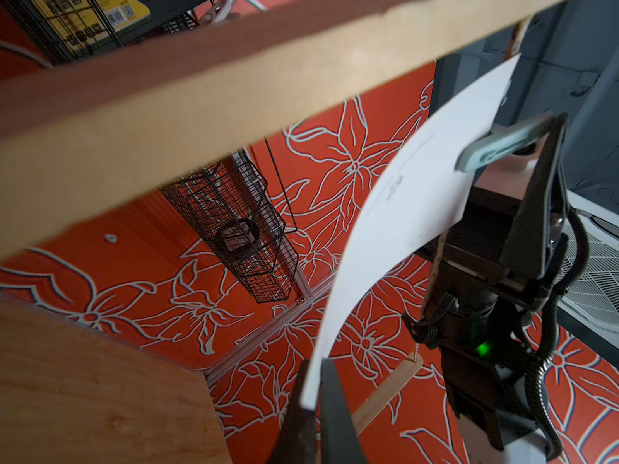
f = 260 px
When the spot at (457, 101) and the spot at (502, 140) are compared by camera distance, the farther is the spot at (502, 140).
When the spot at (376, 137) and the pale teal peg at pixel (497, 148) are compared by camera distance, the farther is the spot at (376, 137).
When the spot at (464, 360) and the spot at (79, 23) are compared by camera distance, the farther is the spot at (464, 360).
